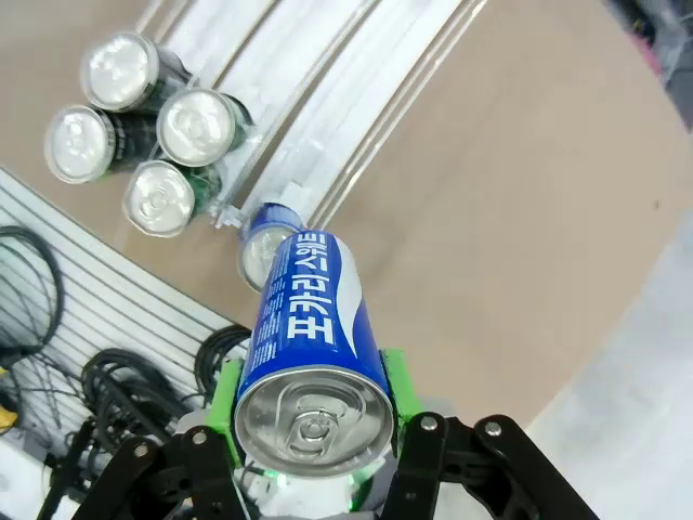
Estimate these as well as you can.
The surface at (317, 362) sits 106 mm from the camera.
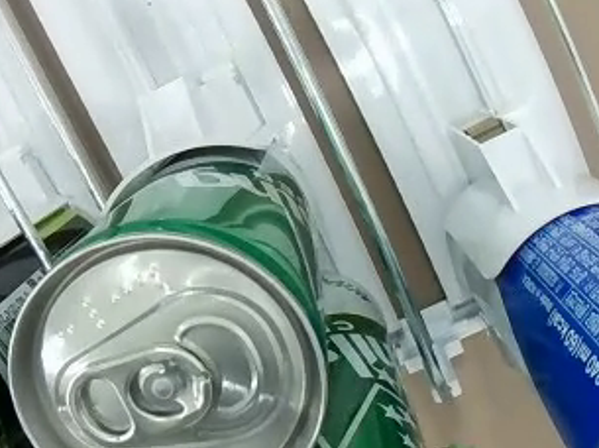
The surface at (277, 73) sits 226 mm from the camera.
